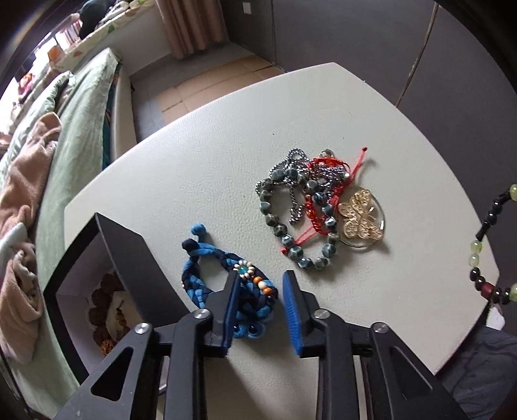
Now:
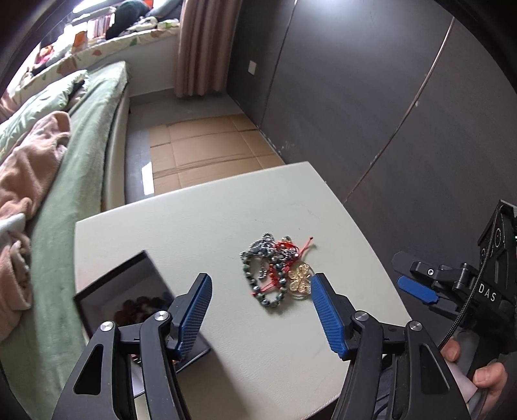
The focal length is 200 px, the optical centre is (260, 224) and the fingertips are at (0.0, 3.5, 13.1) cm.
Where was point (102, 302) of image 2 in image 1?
[79, 284]
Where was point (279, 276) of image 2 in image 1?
[324, 214]
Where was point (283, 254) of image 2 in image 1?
[325, 176]
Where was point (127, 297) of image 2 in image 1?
[103, 271]
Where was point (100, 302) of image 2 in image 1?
[76, 286]
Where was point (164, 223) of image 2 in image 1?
[152, 167]
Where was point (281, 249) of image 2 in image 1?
[320, 169]
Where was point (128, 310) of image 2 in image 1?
[105, 288]
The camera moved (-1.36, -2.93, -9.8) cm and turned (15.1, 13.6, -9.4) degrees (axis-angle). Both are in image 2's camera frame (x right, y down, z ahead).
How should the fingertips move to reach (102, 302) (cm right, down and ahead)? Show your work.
Same point in image 1: (79, 284)
Lens distortion: too large to triangulate
Depth by eye ≈ 15.5 cm
Right of the camera ≈ -17.2 cm
Down from the camera ≈ 8.5 cm
From the fingertips = (right, down, depth) - fingertips = (-17.2, 8.5, 15.5) - (0.0, 3.5, 13.1) = (-17.2, 5.0, 2.4) cm
Would the fingertips close on that exact spot? no
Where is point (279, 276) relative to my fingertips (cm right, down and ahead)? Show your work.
Same point in image 1: (324, 214)
Lens distortion: small
Corrected for the turn = (324, 214) rotated by (-15.1, -13.6, 9.4) degrees = (272, 273)
Shift in x = 272 - 279 = -7 px, too small to triangulate
Depth by eye ≈ 23.3 cm
Right of the camera ≈ 2.4 cm
Down from the camera ≈ 6.2 cm
From the fingertips = (right, down, depth) - fingertips = (2.4, 6.2, 23.3) - (0.0, 3.5, 13.1) = (2.4, 2.7, 10.2) cm
Would the fingertips close on that exact spot? no
